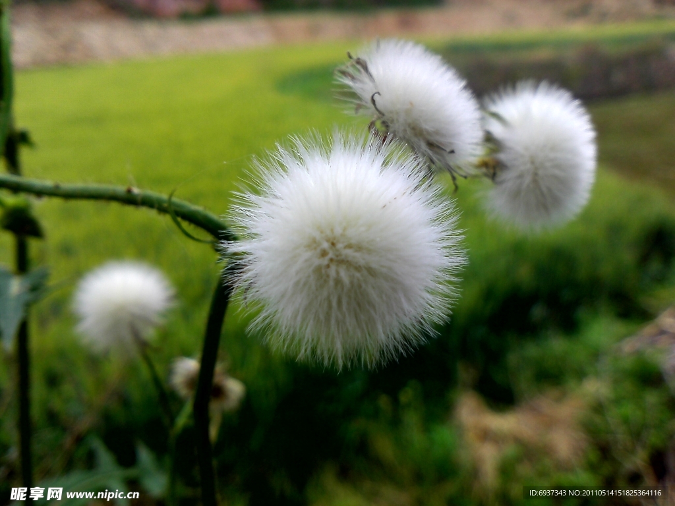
| camera distance the flower stem @ x=23, y=335 minus the fuzzy white flower ball @ x=347, y=252 | 3.9cm. |
| viewer distance to the green leaf @ x=149, y=472 | 10.6cm. |
| 3D distance between the green leaf @ x=149, y=472 and the flower stem @ x=23, y=335 | 3.6cm. |
| foreground pick, the spot at x=460, y=121 vs the spot at x=188, y=337 | The spot at x=460, y=121. |
| the spot at x=375, y=70 camera depth | 6.9cm. |
| depth at the spot at x=348, y=84 | 7.0cm. |
